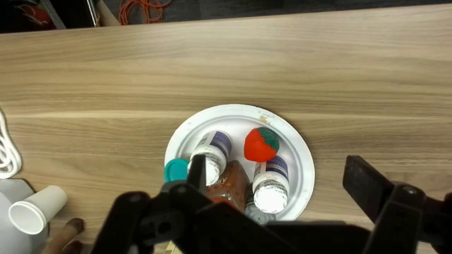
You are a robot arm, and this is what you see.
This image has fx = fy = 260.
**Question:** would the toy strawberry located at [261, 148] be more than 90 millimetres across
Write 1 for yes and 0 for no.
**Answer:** 0

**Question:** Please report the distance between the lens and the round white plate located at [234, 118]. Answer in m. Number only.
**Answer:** 0.376

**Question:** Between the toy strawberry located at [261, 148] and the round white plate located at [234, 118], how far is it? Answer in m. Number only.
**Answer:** 0.065

